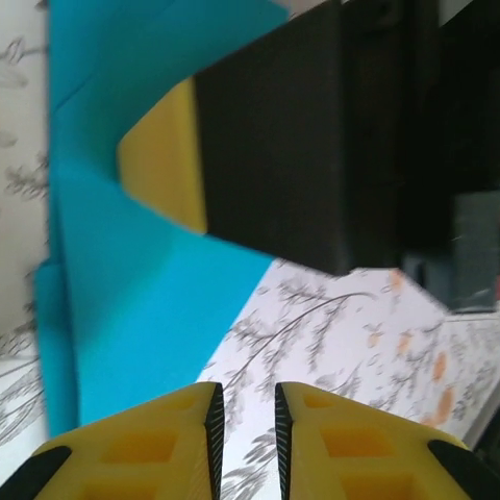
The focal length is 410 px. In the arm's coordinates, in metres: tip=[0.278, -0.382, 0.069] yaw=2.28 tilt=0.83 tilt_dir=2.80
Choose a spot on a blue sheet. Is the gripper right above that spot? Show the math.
Blue sheet: pixel (156, 291)
Spot straight below the gripper: (137, 348)
Gap right in the image ≈ 0.007 m
Gap up in the image ≈ 0.018 m
Image right, in the arm's axes = (cos(yaw), sin(yaw)) = (cos(2.28), sin(2.28)) = (-0.651, 0.759)
Image up, in the arm's axes = (-sin(yaw), cos(yaw)) = (-0.759, -0.651)
Move = gap right × image right + gap up × image up = 0.007 × (-0.651, 0.759) + 0.018 × (-0.759, -0.651) = (-0.018, -0.006) m
Target = tip + move = (0.278, -0.382) + (-0.018, -0.006) = (0.260, -0.388) m
Length of the move = √((-0.018)² + (-0.006)²) = 0.019 m
Lined up (within 0.02 m)? 0.019 < 0.02, so yes
